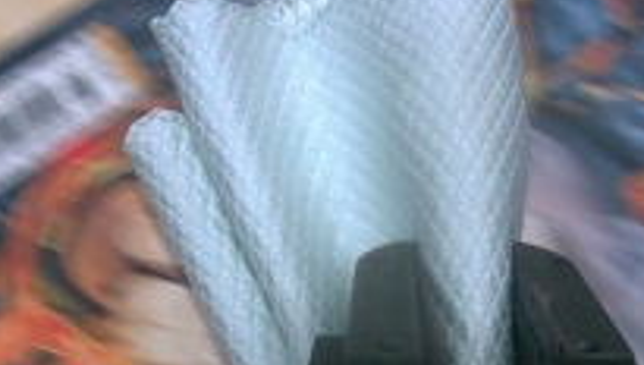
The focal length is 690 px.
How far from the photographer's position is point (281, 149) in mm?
101

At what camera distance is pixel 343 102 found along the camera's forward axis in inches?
4.13

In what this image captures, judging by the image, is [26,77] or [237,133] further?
[26,77]

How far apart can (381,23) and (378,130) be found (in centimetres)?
1.6

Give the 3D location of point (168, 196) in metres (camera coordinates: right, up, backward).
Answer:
(-0.022, -0.002, -0.104)

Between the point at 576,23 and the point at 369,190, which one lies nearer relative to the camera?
the point at 369,190

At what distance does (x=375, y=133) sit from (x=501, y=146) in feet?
0.060

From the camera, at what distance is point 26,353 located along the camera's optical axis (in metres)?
0.121

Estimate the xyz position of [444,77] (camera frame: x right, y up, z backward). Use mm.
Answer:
(17, 14, -93)

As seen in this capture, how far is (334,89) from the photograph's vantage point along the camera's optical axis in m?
0.107

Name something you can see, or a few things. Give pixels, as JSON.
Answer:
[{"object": "pale mesh cloth", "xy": [391, 111]}]

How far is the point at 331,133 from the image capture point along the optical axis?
0.105 meters

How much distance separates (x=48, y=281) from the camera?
0.414ft

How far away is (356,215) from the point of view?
10.0 centimetres

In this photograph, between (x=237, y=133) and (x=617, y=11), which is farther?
(x=617, y=11)

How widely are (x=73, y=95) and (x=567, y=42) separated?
3.85 inches

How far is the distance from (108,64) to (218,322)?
66 mm

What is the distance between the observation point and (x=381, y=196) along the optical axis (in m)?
0.098
